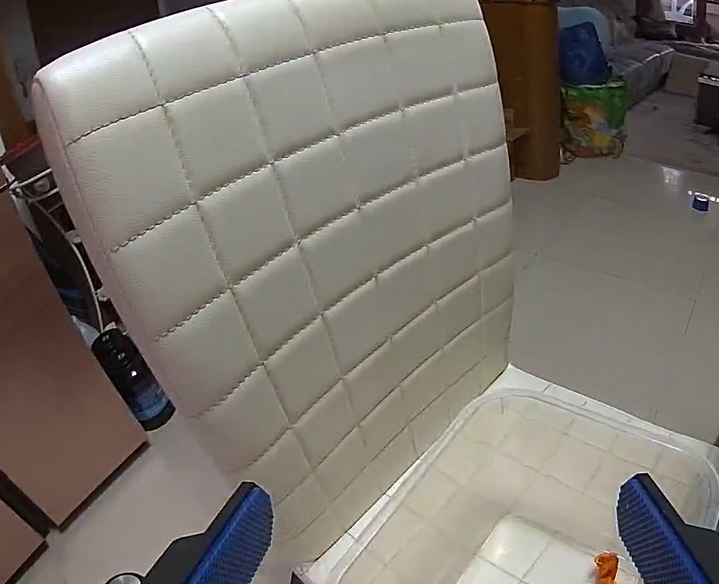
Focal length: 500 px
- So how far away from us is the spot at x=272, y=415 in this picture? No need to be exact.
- 37 centimeters
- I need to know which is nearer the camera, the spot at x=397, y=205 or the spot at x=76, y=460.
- the spot at x=397, y=205
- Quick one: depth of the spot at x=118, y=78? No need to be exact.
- 25 centimeters
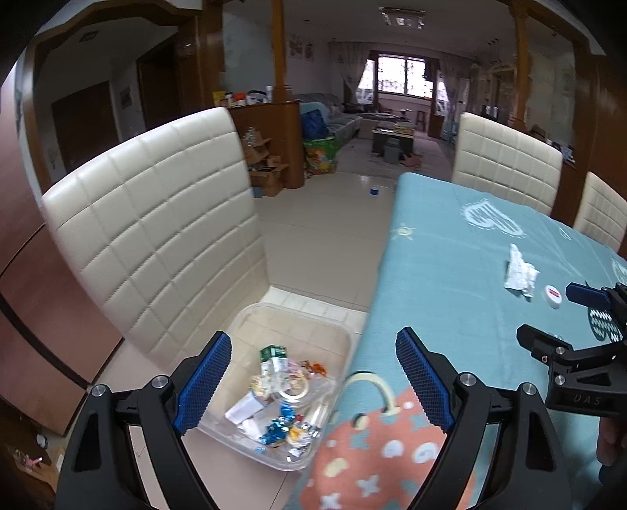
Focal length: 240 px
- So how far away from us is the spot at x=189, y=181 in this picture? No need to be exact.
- 36 centimeters
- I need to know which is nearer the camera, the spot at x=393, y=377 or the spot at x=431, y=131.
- the spot at x=393, y=377
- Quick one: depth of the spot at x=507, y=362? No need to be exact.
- 18 centimeters
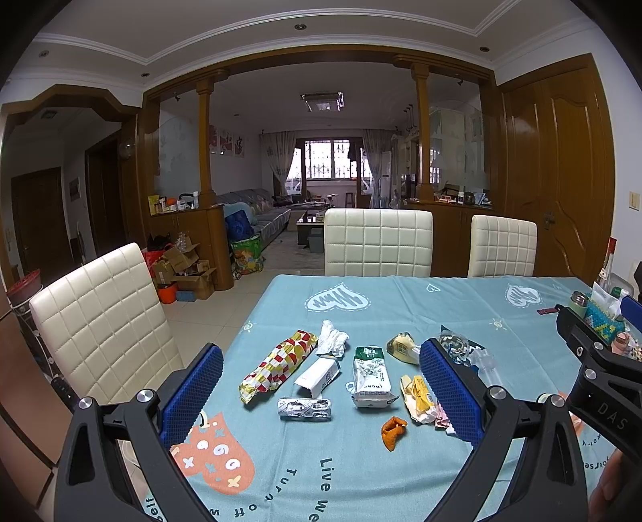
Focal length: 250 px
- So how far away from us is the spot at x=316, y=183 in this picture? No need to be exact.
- 515 centimeters
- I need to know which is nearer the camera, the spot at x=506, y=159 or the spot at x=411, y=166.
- the spot at x=506, y=159
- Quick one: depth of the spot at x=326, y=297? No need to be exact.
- 66 centimeters
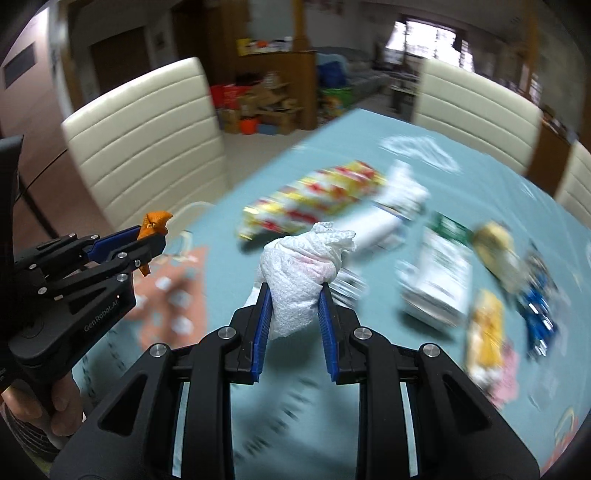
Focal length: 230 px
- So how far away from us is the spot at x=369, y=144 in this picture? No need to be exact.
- 38 centimeters
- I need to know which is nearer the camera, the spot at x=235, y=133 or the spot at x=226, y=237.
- the spot at x=226, y=237
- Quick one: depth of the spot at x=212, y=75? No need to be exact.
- 215 centimeters
